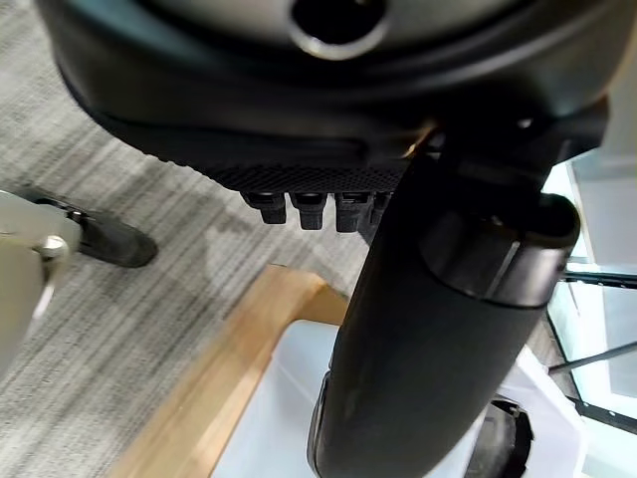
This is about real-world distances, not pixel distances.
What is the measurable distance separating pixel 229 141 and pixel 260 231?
0.536m

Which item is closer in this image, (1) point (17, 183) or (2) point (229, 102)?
(2) point (229, 102)

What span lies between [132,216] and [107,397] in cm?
29.1

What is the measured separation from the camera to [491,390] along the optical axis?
82 millimetres

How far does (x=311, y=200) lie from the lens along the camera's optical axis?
0.168 m

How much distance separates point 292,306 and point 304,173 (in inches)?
16.19

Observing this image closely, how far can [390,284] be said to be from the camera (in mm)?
74

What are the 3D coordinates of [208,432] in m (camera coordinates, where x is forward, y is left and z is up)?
(0.428, 0.175, -0.257)

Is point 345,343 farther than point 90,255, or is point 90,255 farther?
point 90,255

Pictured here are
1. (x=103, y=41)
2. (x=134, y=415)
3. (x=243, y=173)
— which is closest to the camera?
(x=103, y=41)

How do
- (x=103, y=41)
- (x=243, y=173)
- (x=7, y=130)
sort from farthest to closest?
(x=7, y=130) → (x=243, y=173) → (x=103, y=41)

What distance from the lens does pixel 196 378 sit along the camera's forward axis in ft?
1.690

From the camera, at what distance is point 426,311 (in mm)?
72

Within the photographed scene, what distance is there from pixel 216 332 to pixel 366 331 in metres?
0.544

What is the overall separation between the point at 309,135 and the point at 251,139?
0.49 inches

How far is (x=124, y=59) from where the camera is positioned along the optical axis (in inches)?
1.92

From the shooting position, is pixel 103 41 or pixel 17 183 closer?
pixel 103 41

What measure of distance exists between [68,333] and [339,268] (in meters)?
0.490

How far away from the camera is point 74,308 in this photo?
0.449 m

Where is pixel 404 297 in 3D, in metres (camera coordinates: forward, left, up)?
(0.073, -0.018, -0.011)

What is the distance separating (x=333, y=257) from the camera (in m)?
0.687

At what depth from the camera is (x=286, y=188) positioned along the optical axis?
0.101 metres

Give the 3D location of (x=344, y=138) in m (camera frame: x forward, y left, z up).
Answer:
(0.064, -0.003, 0.024)
